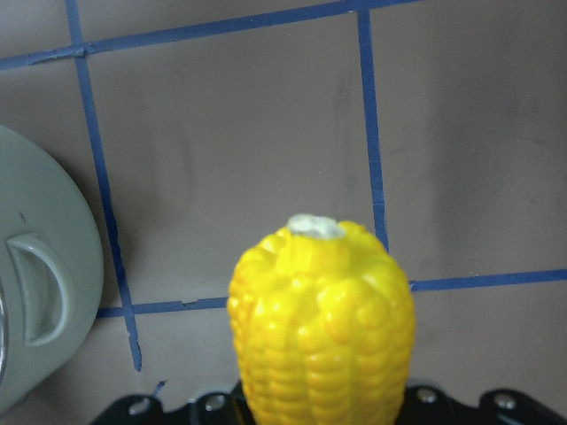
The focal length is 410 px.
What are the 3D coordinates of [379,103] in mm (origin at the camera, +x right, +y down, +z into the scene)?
(74, -87, 335)

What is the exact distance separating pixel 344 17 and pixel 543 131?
18.4 centimetres

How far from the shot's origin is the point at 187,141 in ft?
1.168

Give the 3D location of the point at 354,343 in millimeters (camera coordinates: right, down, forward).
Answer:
(15, 29, 90)

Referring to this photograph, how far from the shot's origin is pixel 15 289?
0.259 metres

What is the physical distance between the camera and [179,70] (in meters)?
0.345

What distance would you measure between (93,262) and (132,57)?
177 millimetres

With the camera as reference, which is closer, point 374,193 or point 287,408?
point 287,408

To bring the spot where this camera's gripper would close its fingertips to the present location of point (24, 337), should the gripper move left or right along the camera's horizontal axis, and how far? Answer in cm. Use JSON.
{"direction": "left", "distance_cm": 18.3}

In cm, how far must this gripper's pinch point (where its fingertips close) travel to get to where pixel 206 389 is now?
28.1

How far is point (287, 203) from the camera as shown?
1.173 ft

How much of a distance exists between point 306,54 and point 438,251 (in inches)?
7.86

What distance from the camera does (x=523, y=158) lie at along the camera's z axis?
33.2 centimetres

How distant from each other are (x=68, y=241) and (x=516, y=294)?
0.369 metres

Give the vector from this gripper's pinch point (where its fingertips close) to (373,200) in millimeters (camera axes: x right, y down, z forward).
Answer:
(61, -68, 190)

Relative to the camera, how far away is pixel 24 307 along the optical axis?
265 millimetres

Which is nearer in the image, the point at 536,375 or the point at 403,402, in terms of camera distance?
the point at 403,402

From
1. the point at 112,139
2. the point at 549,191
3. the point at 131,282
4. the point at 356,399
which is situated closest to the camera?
the point at 356,399

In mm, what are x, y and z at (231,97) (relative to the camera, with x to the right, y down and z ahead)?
(-48, -95, 345)

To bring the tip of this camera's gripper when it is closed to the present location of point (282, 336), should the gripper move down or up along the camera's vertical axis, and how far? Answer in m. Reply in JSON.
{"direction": "up", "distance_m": 0.032}

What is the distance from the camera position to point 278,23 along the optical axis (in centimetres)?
33.1

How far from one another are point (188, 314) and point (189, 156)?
0.149 m

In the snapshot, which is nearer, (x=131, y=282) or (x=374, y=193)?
(x=374, y=193)

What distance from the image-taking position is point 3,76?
361mm

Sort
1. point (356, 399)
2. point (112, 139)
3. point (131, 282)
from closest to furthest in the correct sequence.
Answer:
point (356, 399), point (112, 139), point (131, 282)

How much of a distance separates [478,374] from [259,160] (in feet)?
0.903

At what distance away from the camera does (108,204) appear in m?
0.374
